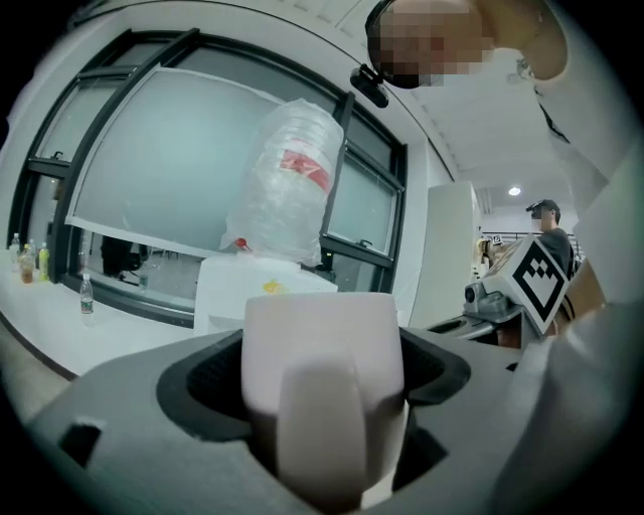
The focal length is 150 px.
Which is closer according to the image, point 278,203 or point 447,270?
point 278,203

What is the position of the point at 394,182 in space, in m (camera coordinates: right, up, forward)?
(0.723, 0.728, 1.333)

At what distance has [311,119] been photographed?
0.324 m

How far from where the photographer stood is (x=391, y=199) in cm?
145.9

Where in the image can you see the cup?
[322,361]

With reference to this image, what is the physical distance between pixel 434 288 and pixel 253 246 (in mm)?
1326

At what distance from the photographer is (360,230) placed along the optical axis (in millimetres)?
1242

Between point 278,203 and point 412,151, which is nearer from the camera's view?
point 278,203

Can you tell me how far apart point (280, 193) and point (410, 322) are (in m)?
1.400

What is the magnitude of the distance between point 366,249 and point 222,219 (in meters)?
1.027

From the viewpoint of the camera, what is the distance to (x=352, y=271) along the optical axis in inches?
57.20

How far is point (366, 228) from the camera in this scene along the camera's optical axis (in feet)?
4.199

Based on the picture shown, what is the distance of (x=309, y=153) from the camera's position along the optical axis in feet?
1.087

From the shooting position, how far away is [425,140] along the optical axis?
51.56 inches

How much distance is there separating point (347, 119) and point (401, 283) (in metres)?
1.541

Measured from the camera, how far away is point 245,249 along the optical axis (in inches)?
13.12

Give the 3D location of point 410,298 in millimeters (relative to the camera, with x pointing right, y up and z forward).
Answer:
(779, -373, 1207)

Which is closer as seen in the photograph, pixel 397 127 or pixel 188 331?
pixel 188 331
